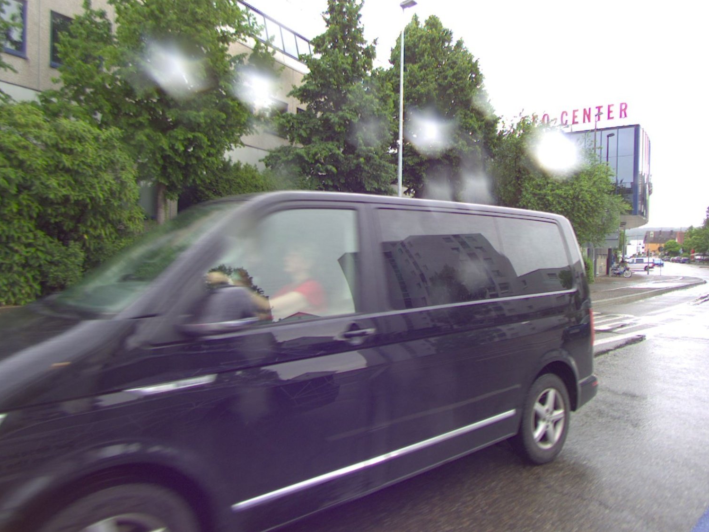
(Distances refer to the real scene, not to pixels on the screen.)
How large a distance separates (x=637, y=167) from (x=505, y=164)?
1567cm

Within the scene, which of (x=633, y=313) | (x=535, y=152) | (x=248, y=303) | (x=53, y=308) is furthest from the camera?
(x=535, y=152)

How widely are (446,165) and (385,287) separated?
2513 centimetres

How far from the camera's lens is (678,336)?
927 centimetres

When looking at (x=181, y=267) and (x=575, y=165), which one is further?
(x=575, y=165)

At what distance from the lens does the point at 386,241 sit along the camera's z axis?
2.68 metres

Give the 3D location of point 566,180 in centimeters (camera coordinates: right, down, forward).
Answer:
(1323, -517, 2892)

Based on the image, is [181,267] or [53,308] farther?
[53,308]

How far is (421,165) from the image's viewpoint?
2594 cm

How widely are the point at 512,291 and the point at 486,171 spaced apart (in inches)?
1141

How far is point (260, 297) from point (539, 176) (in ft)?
88.6

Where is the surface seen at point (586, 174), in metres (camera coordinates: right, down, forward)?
(13.17, -5.00, 26.25)

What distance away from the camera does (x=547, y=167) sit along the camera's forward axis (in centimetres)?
2741

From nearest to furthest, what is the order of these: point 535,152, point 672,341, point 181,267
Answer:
point 181,267
point 672,341
point 535,152

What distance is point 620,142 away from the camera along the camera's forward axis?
3702 cm

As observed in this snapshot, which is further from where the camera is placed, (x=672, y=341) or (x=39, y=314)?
(x=672, y=341)

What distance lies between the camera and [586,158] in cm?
2809

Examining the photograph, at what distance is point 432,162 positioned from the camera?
28.0 meters

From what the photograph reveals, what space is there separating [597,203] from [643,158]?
51.5 ft

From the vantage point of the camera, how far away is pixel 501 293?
334 cm

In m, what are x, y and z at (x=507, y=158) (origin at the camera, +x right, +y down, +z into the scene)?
(10.25, -6.92, 31.05)

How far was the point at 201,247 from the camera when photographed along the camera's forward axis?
6.92 feet

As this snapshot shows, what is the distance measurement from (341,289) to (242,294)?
0.91m
